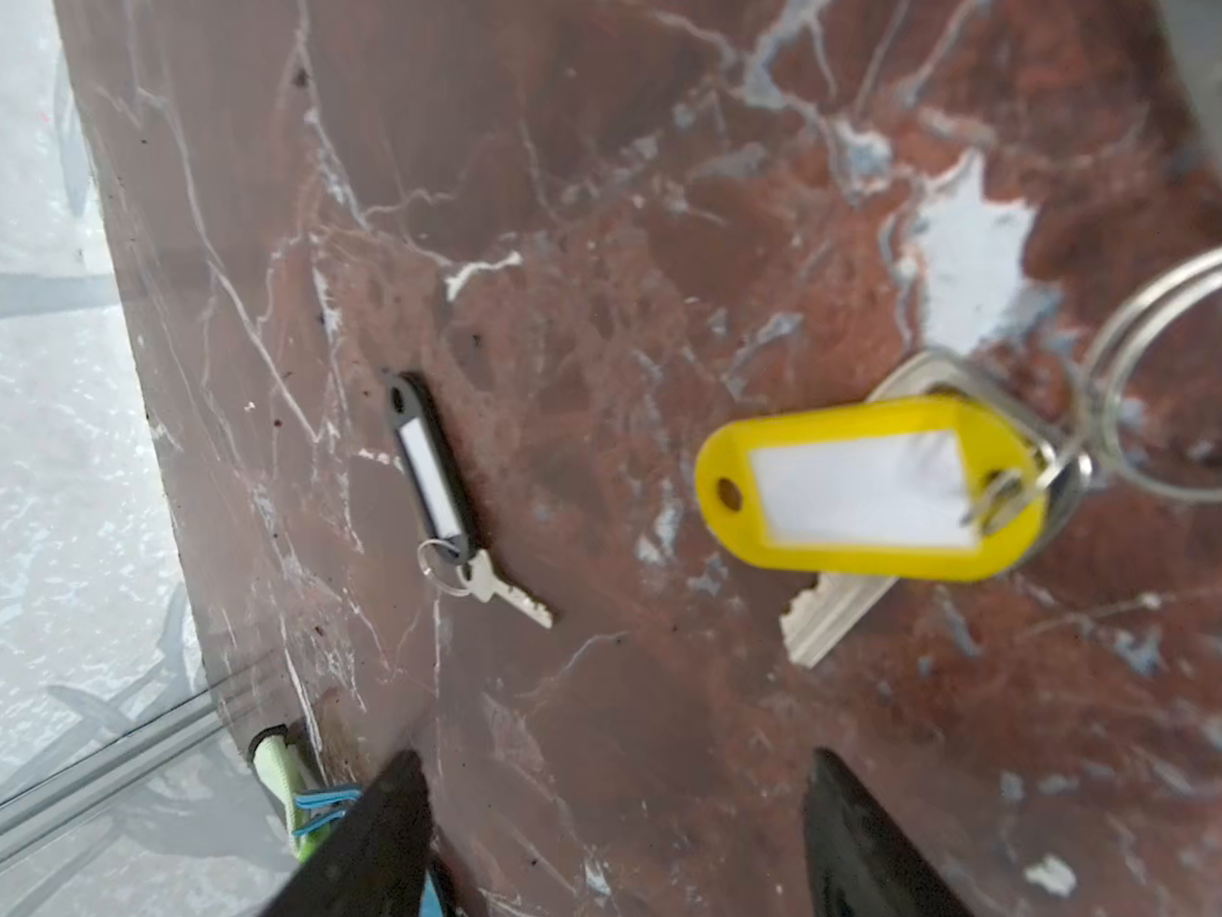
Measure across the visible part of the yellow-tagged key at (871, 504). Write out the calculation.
Physical size ≈ 2.3 cm
Endpoints: (871, 402), (871, 575)
Size in the image = 575 - 402 = 173 px
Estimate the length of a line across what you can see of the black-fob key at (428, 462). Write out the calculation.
Physical size ≈ 4.8 cm
Endpoints: (397, 374), (464, 563)
Size in the image = sqrt((464 - 397)^2 + (563 - 374)^2) = 201 px
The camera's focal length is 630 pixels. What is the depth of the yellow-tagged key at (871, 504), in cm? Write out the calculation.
Distance from the camera = focal length * physical size / size in the image = 630 * 2.3 / 173 = 8.4 cm
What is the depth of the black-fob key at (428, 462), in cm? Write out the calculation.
Distance from the camera = focal length * physical size / size in the image = 630 * 4.8 / 201 = 15.0 cm
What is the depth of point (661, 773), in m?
0.140
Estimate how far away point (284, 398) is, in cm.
22.3
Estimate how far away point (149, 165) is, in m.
0.245
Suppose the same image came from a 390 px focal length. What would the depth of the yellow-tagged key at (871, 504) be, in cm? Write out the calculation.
Distance from the camera = focal length * physical size / size in the image = 390 * 2.3 / 173 = 5.2 cm
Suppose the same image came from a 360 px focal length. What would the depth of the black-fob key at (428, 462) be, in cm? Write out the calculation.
Distance from the camera = focal length * physical size / size in the image = 360 * 4.8 / 201 = 8.6 cm
